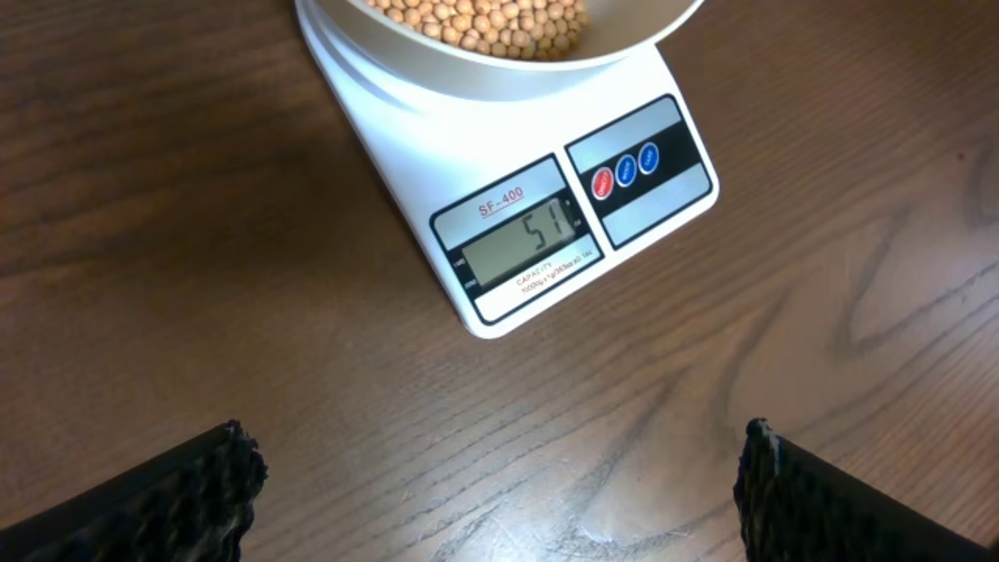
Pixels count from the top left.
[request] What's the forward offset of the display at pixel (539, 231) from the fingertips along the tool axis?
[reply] 14.7 cm
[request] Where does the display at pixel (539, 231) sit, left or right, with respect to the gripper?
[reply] Right
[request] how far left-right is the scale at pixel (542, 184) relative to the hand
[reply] 1.8 cm to the right
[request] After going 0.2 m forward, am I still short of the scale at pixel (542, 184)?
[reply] No
